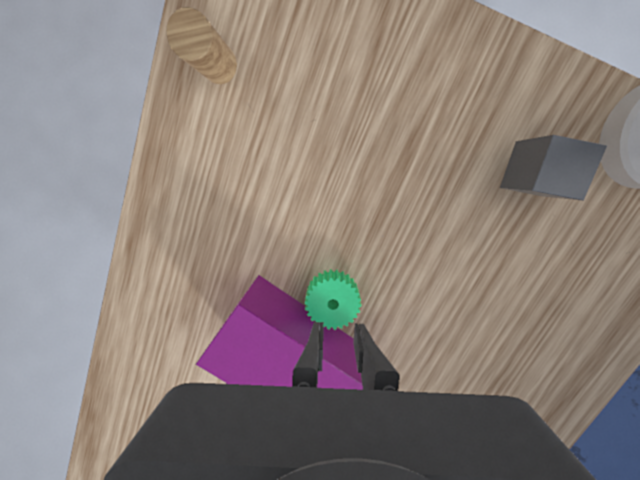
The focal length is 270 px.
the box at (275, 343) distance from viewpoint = 215 millimetres.
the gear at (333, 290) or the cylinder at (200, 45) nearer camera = The cylinder.
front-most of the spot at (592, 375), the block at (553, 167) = The block at (553, 167).
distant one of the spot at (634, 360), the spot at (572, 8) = The spot at (572, 8).
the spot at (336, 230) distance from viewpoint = 255 millimetres.
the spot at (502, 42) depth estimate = 214 millimetres.
